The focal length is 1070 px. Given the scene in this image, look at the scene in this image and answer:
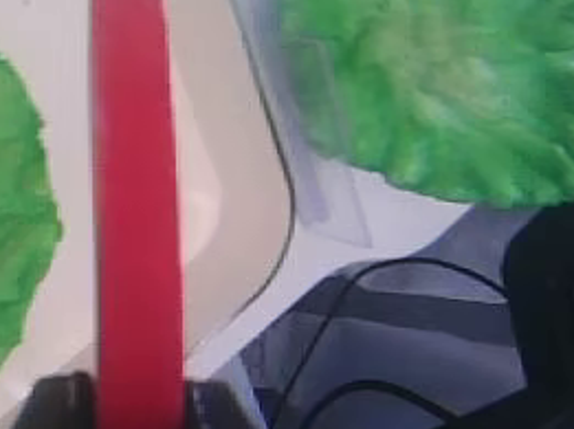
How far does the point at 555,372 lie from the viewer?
1.807ft

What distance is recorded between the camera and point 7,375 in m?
0.316

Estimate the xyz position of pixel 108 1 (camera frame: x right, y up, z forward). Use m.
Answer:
(-0.020, 0.024, 0.121)

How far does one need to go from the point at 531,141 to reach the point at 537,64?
3.0 centimetres

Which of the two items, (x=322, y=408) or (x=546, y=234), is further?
(x=322, y=408)

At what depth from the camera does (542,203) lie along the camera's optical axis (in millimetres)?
370

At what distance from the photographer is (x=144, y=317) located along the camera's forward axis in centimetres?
10.7

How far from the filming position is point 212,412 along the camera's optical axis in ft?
0.351

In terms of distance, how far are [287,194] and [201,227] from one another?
0.033 meters

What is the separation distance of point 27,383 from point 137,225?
230mm

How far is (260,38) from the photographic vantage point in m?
0.338

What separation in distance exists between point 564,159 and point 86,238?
0.149 meters

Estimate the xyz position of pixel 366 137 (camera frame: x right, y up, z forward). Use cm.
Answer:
(2.8, 2.7, 38.9)

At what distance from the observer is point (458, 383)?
925 millimetres

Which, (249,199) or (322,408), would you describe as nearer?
(249,199)

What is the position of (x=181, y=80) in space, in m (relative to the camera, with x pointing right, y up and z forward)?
(-0.033, 0.043, 0.342)

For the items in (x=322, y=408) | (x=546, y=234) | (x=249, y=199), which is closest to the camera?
(x=249, y=199)

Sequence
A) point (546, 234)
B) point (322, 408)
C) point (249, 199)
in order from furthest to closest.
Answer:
point (322, 408)
point (546, 234)
point (249, 199)

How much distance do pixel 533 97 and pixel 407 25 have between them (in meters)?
0.045

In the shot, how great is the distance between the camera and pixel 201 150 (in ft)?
1.169

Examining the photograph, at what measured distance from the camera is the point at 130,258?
0.108 meters

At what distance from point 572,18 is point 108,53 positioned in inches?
8.75
